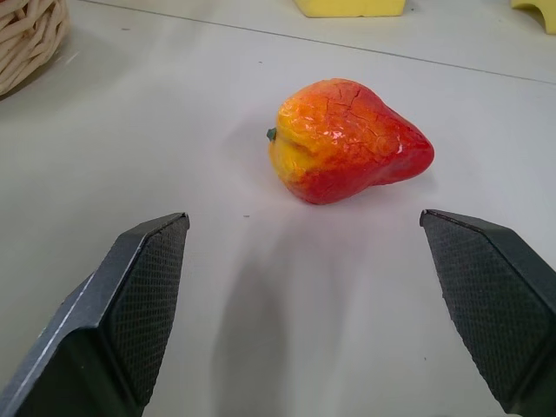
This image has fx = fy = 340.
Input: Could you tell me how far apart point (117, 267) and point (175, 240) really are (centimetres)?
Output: Roughly 2.6 cm in a straight line.
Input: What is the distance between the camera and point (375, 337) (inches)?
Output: About 5.0 in.
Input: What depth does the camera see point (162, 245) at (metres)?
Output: 0.081 m from the camera.
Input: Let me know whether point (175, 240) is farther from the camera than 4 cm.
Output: yes
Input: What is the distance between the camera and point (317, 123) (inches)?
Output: It's 5.4 in away.
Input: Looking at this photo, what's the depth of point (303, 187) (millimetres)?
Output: 151 mm from the camera.
